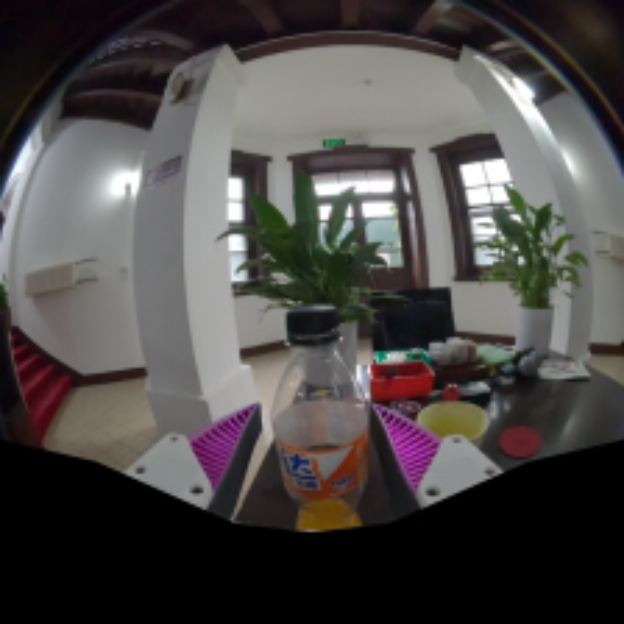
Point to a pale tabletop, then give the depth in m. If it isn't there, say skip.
skip
Tell me the distance from the camera to the bottle at (324, 424). Round it. If it isn't there, say skip.
0.1 meters or so.
